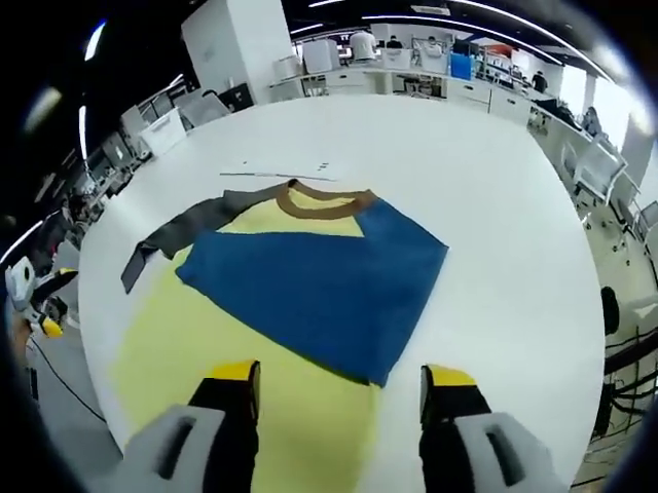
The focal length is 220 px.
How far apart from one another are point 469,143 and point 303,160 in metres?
0.347

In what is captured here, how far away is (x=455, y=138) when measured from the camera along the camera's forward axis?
35.8 cm

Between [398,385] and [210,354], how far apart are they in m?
0.182

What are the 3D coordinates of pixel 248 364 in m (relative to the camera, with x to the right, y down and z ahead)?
(-0.043, 0.048, 0.091)

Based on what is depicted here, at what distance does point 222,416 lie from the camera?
55 millimetres

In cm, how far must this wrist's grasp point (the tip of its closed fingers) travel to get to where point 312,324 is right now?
6.4

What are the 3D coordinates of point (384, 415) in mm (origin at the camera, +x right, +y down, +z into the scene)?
(36, 117, 136)

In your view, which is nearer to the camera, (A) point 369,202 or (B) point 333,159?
(A) point 369,202

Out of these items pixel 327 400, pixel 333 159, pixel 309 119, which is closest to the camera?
pixel 327 400

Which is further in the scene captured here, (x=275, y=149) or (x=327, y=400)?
(x=275, y=149)

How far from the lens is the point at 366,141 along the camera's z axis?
14.69 inches

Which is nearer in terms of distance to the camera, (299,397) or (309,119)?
(299,397)

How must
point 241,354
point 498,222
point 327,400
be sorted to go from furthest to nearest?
1. point 498,222
2. point 241,354
3. point 327,400

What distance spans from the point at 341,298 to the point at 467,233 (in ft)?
0.534

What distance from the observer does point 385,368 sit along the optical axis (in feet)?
0.478

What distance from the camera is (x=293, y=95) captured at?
2.105m

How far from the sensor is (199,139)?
0.723 meters

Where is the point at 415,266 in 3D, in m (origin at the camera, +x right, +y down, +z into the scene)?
(0.075, 0.002, 0.198)

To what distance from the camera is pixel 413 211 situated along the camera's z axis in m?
0.248

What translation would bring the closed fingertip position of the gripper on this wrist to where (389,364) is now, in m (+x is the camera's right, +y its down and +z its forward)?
(0.027, 0.019, 0.020)

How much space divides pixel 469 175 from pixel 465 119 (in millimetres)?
339

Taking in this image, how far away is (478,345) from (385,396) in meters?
0.092

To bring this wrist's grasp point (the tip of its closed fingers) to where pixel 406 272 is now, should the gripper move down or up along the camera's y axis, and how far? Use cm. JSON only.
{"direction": "up", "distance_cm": 4.8}

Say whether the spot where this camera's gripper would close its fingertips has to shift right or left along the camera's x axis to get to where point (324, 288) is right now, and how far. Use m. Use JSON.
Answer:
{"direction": "left", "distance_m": 0.024}

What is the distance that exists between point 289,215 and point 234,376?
21.8 cm

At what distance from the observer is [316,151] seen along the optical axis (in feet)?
1.228

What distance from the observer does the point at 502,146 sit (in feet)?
1.098
